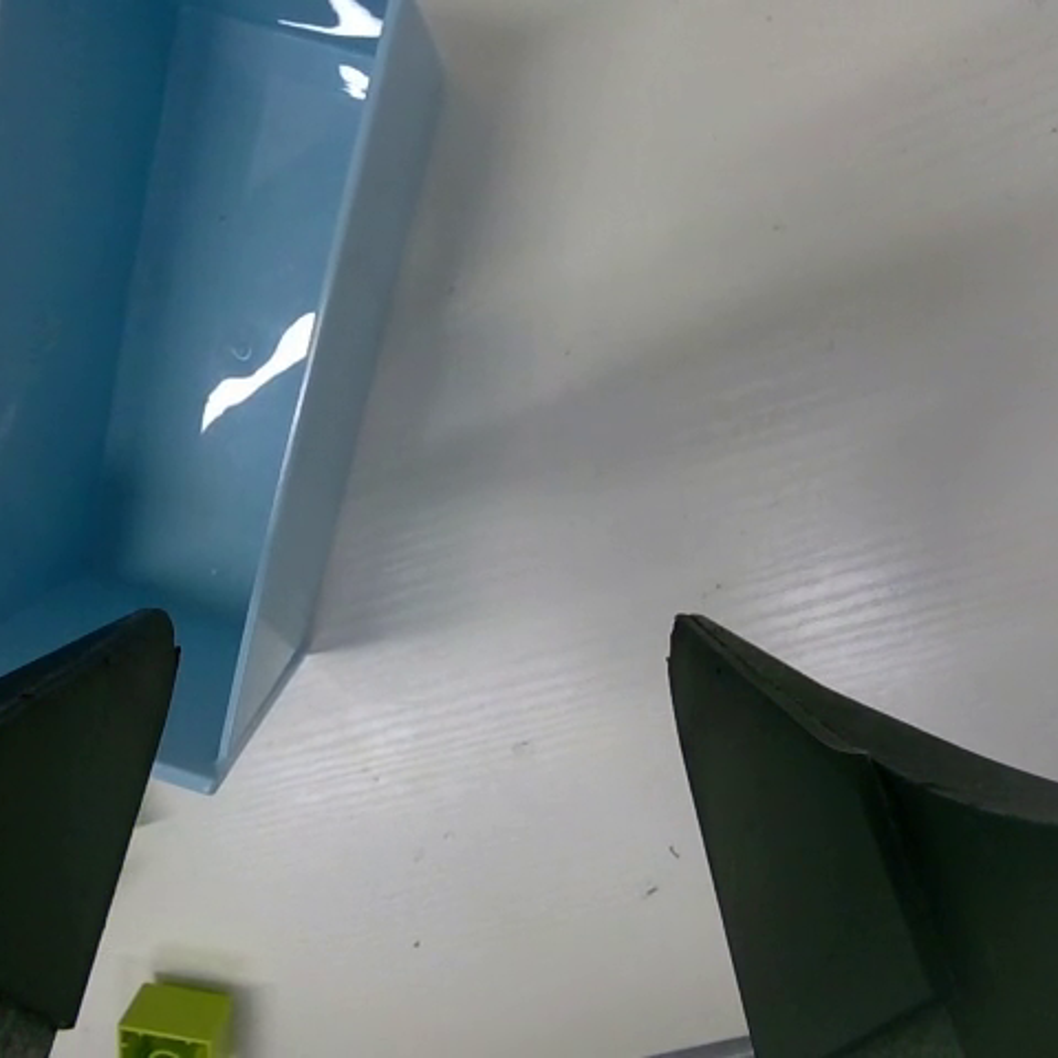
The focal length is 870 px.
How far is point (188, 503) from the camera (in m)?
0.249
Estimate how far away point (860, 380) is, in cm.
22.1
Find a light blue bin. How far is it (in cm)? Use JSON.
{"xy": [199, 170], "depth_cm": 22.5}
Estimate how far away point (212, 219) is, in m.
0.228
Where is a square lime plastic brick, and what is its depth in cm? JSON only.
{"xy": [175, 1019], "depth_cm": 27.8}
